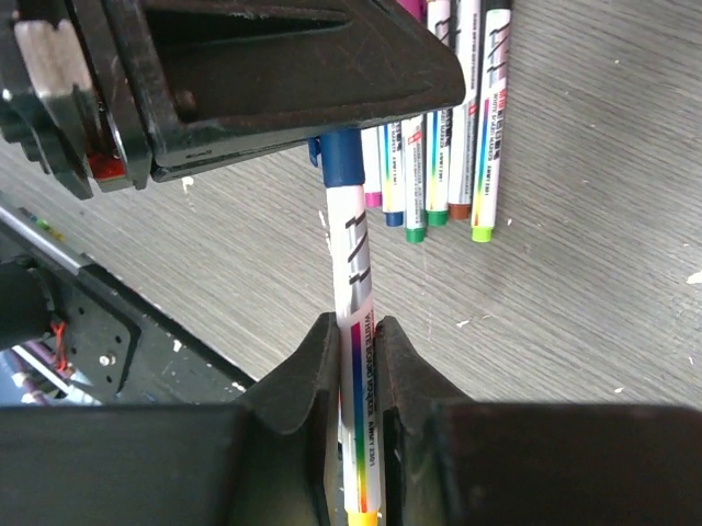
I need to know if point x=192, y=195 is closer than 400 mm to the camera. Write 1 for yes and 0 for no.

1

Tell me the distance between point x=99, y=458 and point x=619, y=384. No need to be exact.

238 mm.

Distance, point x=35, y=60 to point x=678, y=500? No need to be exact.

83 mm.

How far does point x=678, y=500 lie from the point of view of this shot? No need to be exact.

29 mm.

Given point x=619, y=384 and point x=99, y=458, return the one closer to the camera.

Point x=99, y=458.

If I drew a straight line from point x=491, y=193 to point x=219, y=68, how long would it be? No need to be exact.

147 mm.

